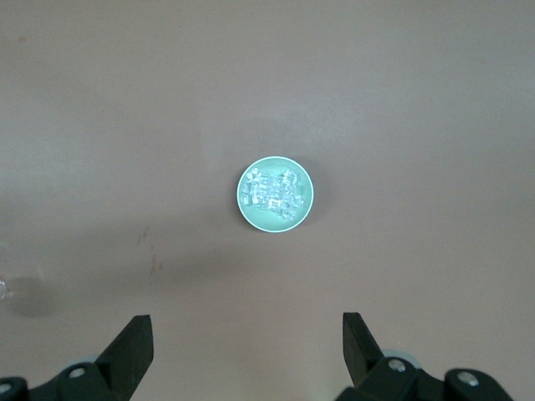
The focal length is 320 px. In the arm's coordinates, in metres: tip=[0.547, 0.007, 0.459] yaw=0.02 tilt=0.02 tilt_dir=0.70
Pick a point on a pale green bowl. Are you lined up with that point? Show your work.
Pale green bowl: at (266, 220)
Going straight down, the gripper lands at: (257, 209)
Error right in the picture ~ 0.016 m
Error up in the picture ~ -0.020 m
Picture right, in the arm's axes = (cos(yaw), sin(yaw)) = (cos(0.02), sin(0.02)) = (1.000, 0.020)
Picture up, in the arm's axes = (-sin(yaw), cos(yaw)) = (-0.020, 1.000)
Move = error right * picture right + error up * picture up = 0.016 * (1.000, 0.020) + (-0.020) * (-0.020, 1.000) = (0.016, -0.020) m
Target = tip + move = (0.547, 0.007) + (0.016, -0.020) = (0.563, -0.013) m
Distance to move = sqrt(0.016**2 + (-0.020)**2) = 0.026 m
Lined up (within 0.02 m)? 0.026 >= 0.02, so no
